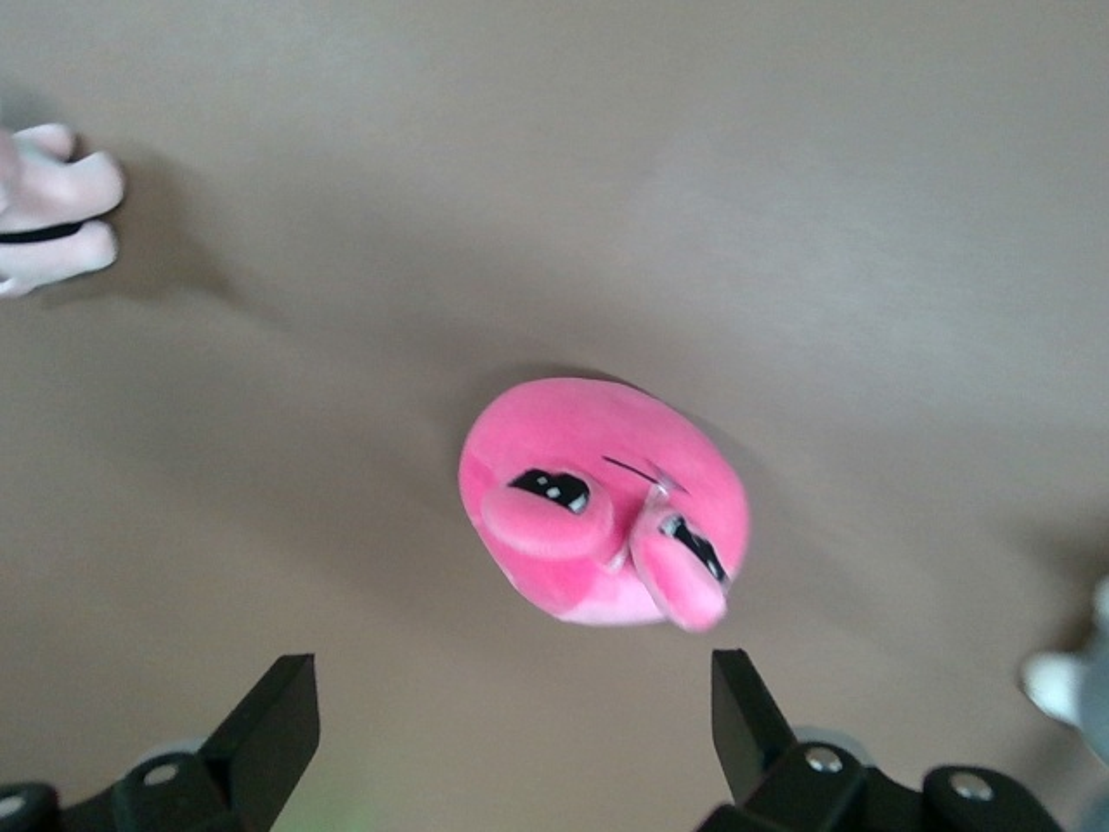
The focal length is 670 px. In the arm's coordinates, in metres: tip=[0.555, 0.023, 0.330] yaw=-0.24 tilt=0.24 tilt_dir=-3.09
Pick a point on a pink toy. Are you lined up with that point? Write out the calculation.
Pink toy: pixel (607, 507)
Spot straight below the gripper: (623, 458)
Error right in the image ≈ -0.003 m
Error up in the image ≈ -0.014 m
Image right, in the arm's axes = (cos(yaw), sin(yaw)) = (cos(-0.24), sin(-0.24)) = (0.971, -0.238)
Image up, in the arm's axes = (-sin(yaw), cos(yaw)) = (0.238, 0.971)
Move = error right * image right + error up * image up = -0.003 * (0.971, -0.238) + (-0.014) * (0.238, 0.971) = (-0.006, -0.013) m
Target = tip + move = (0.555, 0.023) + (-0.006, -0.013) = (0.549, 0.010) m
Distance to move = sqrt((-0.006)^2 + (-0.013)^2) = 0.014 m
Lined up (within 0.02 m)? 0.014 < 0.02, so yes
